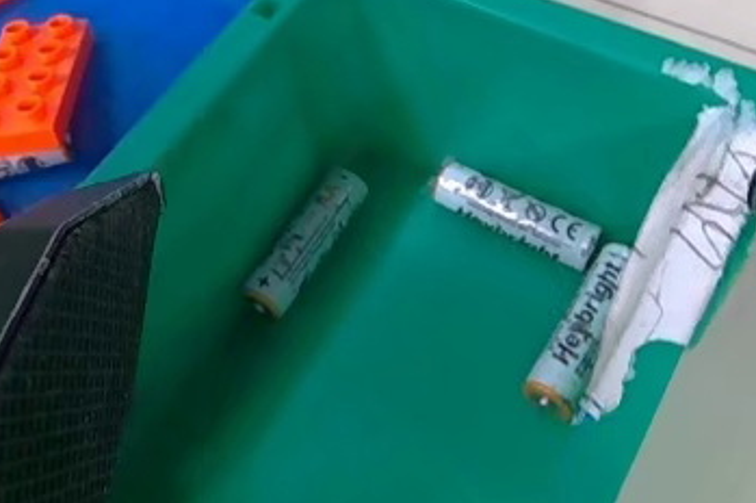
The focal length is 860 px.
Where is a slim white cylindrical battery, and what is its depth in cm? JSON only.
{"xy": [559, 376], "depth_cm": 19.9}
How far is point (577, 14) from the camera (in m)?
0.19
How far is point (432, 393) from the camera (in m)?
0.21
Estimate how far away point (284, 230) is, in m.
0.24
